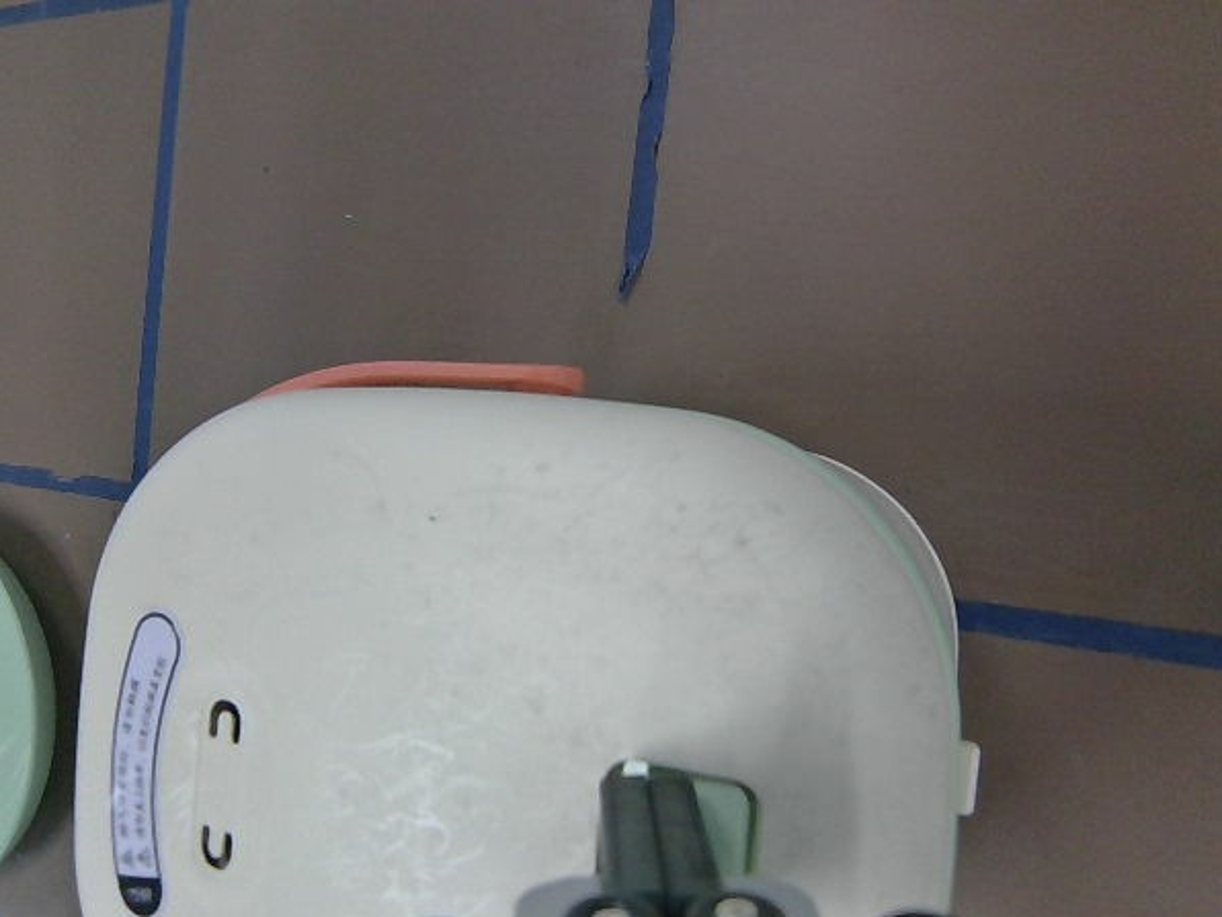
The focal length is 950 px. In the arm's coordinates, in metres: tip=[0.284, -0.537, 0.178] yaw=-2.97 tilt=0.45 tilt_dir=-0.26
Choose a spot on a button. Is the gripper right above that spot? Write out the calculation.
Button: pixel (728, 809)
Spot straight below the gripper: (829, 692)
Gap right in the picture ≈ 0.015 m (measured parallel to the ground, though from here the point appears left of the landing spot)
Gap up in the picture ≈ 0.006 m (measured parallel to the ground, though from here the point appears below the landing spot)
Picture right, in the arm's axes = (cos(yaw), sin(yaw)) = (cos(-2.97), sin(-2.97)) = (-0.985, -0.171)
Picture up, in the arm's axes = (-sin(yaw), cos(yaw)) = (0.171, -0.985)
Move = gap right × picture right + gap up × picture up = 0.015 × (-0.985, -0.171) + 0.006 × (0.171, -0.985) = (-0.014, -0.008) m
Goal = tip + move = (0.284, -0.537) + (-0.014, -0.008) = (0.270, -0.545) m
Length of the move = √((-0.014)² + (-0.008)²) = 0.016 m
Lined up (within 0.02 m)? 0.016 < 0.02, so yes
